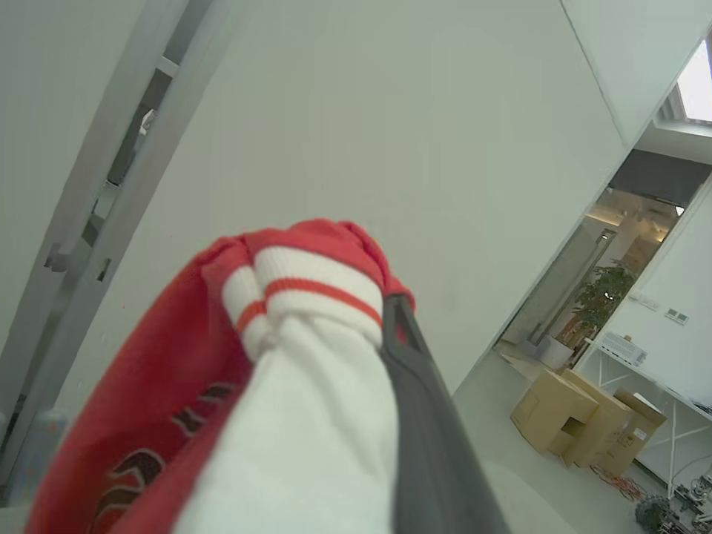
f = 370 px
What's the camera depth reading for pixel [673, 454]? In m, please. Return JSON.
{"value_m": 2.32}
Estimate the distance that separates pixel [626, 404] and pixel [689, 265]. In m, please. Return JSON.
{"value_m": 1.26}
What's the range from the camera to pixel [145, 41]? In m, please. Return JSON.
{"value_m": 0.41}
